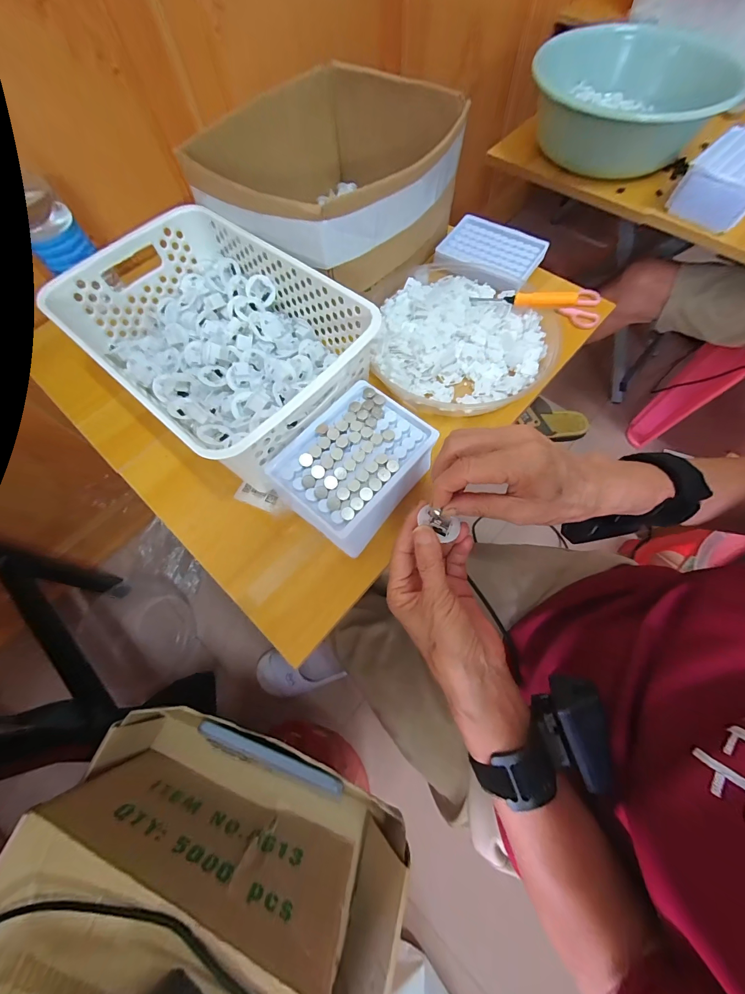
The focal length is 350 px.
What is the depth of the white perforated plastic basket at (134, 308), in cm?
37.8
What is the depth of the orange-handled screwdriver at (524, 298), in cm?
42.9
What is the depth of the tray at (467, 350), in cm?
43.6
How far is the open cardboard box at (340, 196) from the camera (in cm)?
43.6
